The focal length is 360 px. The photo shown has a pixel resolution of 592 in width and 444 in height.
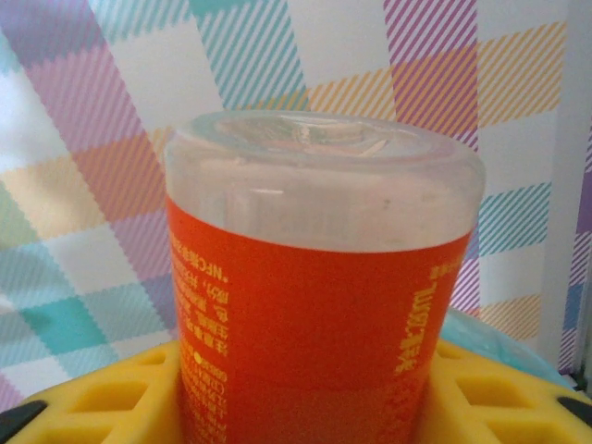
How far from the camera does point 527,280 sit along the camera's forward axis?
0.504 meters

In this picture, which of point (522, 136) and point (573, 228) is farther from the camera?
point (573, 228)

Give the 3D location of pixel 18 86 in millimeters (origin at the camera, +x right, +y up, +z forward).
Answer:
(-271, 136, 358)

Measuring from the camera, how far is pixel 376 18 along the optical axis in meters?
0.347

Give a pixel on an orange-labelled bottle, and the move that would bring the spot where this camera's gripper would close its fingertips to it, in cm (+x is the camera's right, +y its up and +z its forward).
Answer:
[314, 306], offset (0.2, 2.3, -4.2)

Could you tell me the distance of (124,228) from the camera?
43.4 centimetres

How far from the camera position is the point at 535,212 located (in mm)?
454

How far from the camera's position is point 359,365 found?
55mm

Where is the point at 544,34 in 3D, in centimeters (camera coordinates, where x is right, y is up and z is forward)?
(25.3, 18.9, 36.1)

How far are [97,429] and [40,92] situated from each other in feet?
1.347

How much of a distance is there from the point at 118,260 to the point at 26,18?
0.266 meters

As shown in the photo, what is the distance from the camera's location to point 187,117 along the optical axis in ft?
1.245

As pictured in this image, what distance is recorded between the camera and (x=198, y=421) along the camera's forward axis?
2.76 inches

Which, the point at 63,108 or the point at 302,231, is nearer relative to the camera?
the point at 302,231

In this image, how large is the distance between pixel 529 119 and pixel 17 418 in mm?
483

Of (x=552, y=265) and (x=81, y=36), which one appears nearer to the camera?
(x=81, y=36)

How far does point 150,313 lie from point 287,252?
1.641 ft

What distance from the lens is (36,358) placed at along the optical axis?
522 mm
